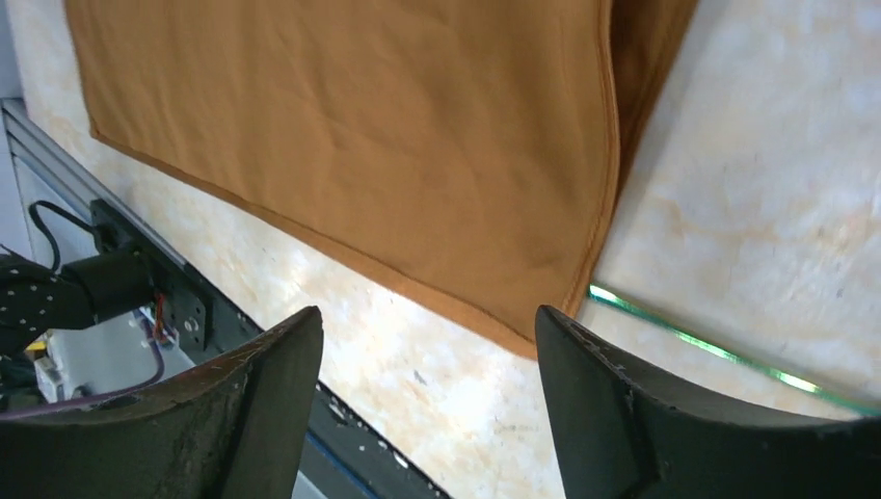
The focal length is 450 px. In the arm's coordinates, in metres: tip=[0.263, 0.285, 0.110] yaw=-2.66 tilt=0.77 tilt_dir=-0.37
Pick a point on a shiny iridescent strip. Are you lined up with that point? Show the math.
Shiny iridescent strip: pixel (601, 293)
Going straight down, the gripper lands at: (531, 246)
Offset right in the picture: about 0.036 m
Offset up in the picture: about -0.018 m
Picture right, in the arm's axes = (cos(yaw), sin(yaw)) = (cos(-2.66), sin(-2.66)) = (-0.886, -0.463)
Picture up, in the arm's axes = (-sin(yaw), cos(yaw)) = (0.463, -0.886)
Move = offset right * picture right + offset up * picture up = 0.036 * (-0.886, -0.463) + (-0.018) * (0.463, -0.886) = (-0.040, -0.001) m
Target = tip + move = (0.263, 0.285) + (-0.040, -0.001) = (0.223, 0.284) m
Length of the move = sqrt((-0.040)^2 + (-0.001)^2) = 0.040 m
Lined up (within 0.02 m)? 0.040 >= 0.02, so no
